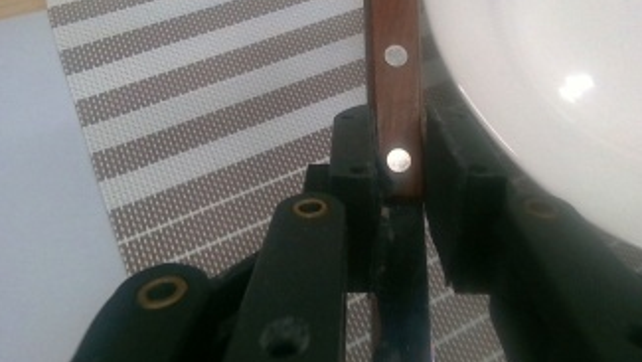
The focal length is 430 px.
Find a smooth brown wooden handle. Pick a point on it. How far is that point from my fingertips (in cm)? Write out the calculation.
Where the fingertips would meet: at (392, 165), depth ~ 11.4 cm
Smooth brown wooden handle: at (394, 4), depth ~ 10.3 cm
Forward = object depth - fingertip depth = 10.3 - 11.4 = -1.1 cm
Right of the fingertips ~ 0.0 cm
Down from the fingertips ~ -3.9 cm
Straight-line distance = sqrt(forward**2 + right**2 + down**2) = sqrt((-1.1)**2 + 0.0**2 + (-3.9)**2) = 4.1 cm
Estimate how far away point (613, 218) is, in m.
0.142
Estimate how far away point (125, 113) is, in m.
0.166
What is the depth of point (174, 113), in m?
0.168
